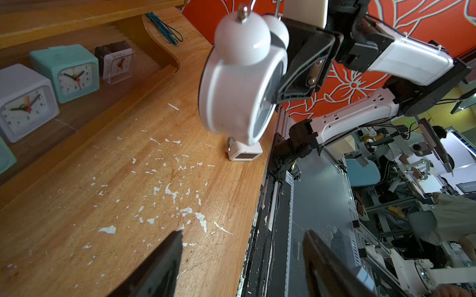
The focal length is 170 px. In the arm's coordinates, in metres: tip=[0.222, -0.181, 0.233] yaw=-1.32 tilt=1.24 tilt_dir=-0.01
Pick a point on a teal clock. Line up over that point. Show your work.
Teal clock: pixel (67, 64)
Going straight down, the gripper lands at: (145, 268)
Error right in the picture ≈ -0.180 m
Error up in the picture ≈ 0.189 m
Picture right, in the arm's axes = (cos(yaw), sin(yaw)) = (cos(-1.32), sin(-1.32)) = (0.248, -0.969)
Picture up, in the arm's axes = (-sin(yaw), cos(yaw)) = (0.969, 0.248)
Move = error right × picture right + error up × picture up = -0.180 × (0.248, -0.969) + 0.189 × (0.969, 0.248) = (0.139, 0.221) m
Goal = tip + move = (0.222, -0.181) + (0.139, 0.221) = (0.361, 0.040) m
Length of the move = √(0.139² + 0.221²) = 0.261 m
Lined up already (within 0.02 m)? 0.261 ≥ 0.02, so no
